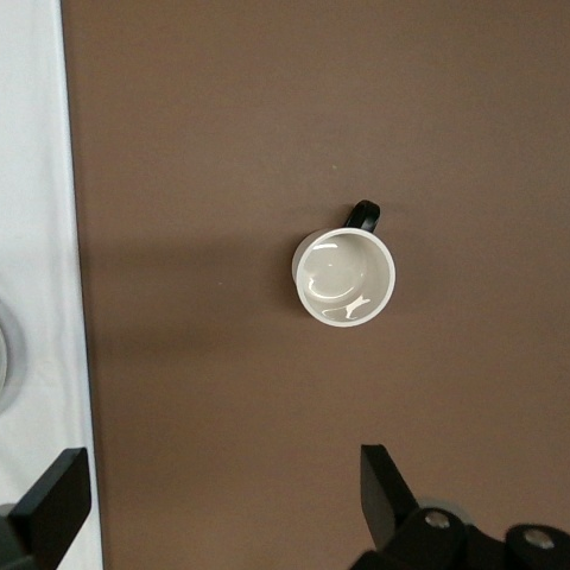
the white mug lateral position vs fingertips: right: 4.5 inches
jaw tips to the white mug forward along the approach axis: 14.2 inches
